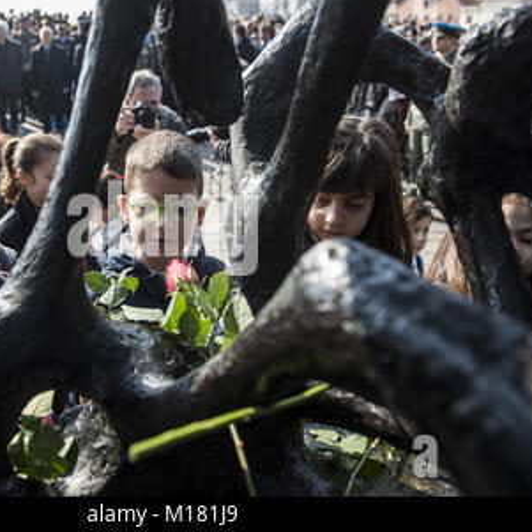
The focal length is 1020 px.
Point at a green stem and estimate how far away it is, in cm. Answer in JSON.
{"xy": [216, 425], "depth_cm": 110.1}
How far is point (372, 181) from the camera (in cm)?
174.5
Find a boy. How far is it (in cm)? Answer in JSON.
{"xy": [161, 216], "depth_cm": 172.0}
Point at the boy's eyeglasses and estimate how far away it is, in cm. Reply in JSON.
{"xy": [163, 209], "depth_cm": 167.6}
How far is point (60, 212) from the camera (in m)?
1.225
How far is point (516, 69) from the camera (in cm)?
124.4
